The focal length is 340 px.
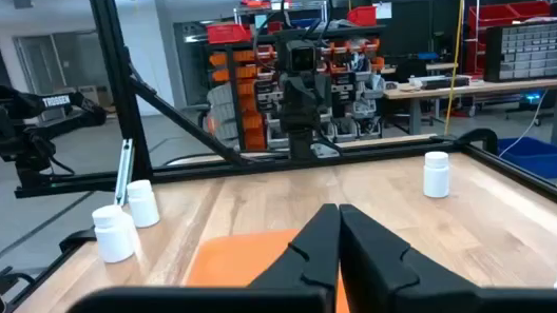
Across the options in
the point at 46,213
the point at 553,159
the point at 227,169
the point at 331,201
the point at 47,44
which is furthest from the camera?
the point at 47,44

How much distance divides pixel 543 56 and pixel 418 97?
2.887ft

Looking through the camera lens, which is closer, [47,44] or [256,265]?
[256,265]

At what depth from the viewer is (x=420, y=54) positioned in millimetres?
3879

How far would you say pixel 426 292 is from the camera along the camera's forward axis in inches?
2.01

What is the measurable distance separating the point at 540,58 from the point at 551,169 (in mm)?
758

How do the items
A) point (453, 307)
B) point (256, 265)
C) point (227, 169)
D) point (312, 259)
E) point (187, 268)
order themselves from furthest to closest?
1. point (227, 169)
2. point (187, 268)
3. point (256, 265)
4. point (312, 259)
5. point (453, 307)

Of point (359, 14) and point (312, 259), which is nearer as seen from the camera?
point (312, 259)

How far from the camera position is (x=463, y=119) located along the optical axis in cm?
378.9

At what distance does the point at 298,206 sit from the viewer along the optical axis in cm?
58.2

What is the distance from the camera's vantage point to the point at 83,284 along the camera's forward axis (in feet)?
1.442

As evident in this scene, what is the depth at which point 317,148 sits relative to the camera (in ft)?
2.676

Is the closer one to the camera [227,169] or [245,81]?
[227,169]

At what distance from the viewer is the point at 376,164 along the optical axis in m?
0.733

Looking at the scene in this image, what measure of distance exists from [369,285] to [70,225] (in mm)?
2991

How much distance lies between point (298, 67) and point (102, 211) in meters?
0.379

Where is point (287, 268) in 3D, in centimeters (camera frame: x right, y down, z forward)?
(0.2, 2.1, 6.4)

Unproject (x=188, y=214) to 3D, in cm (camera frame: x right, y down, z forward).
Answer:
(-15.5, 10.1, 60.3)

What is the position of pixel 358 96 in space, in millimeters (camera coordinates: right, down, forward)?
(572, -429, 2405)

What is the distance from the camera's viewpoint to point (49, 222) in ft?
8.451

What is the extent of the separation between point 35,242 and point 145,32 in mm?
3311

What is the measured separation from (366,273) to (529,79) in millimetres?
2830

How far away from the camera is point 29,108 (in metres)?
0.741
